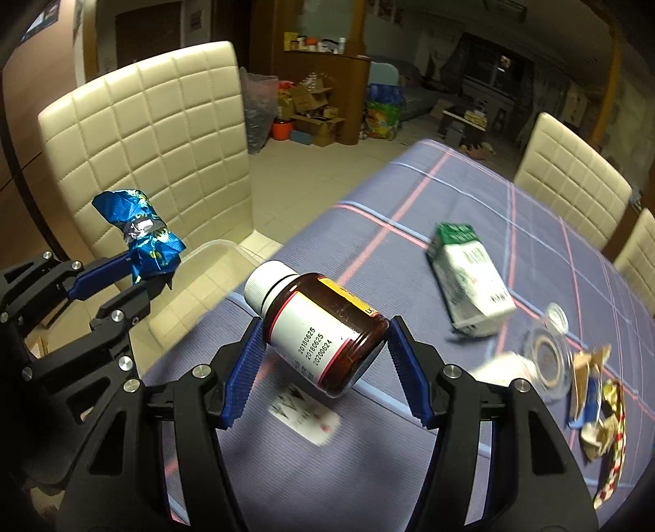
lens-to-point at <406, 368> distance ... 87 mm
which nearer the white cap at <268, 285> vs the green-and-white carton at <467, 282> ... the white cap
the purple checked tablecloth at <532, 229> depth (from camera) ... 322 mm
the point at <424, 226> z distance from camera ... 284 mm
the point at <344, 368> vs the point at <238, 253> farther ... the point at <238, 253>
